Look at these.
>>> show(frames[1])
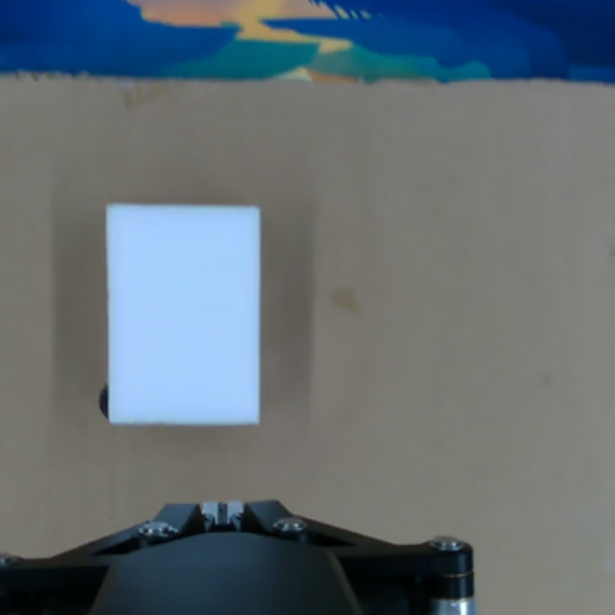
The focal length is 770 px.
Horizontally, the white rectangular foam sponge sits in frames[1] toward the left.
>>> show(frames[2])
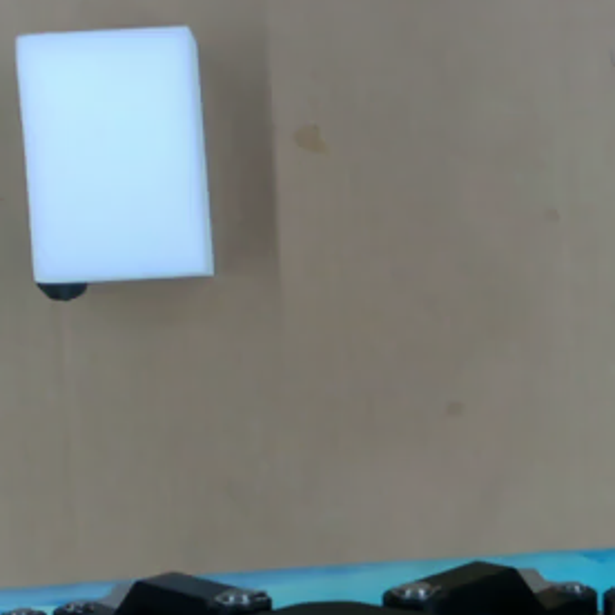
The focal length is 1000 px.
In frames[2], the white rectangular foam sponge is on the left.
